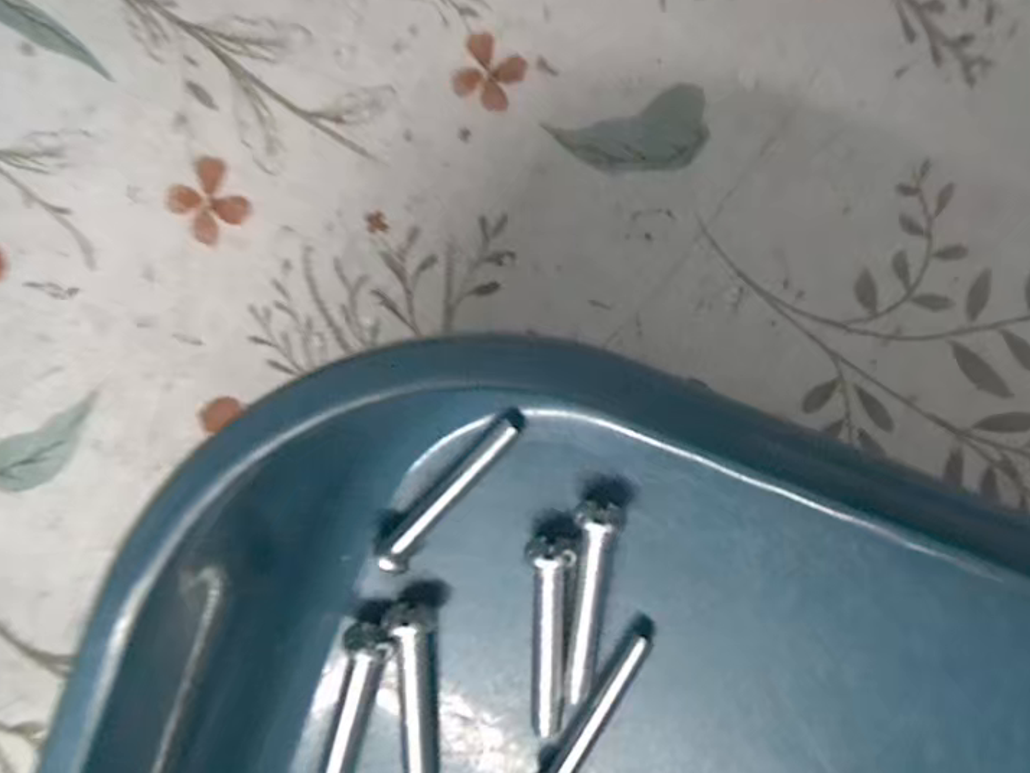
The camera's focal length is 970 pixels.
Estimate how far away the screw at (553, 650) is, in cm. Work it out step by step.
True size ≈ 3.5 cm
Edge pixels: (553, 535), (553, 736)
Size in pixels = 736 - 535 = 201 px
Distance from the camera = focal length * true size / size in pixels = 970 * 3.5 / 201 = 16.9 cm
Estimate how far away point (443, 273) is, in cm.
17.4
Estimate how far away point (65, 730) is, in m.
0.114
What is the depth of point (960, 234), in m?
0.171
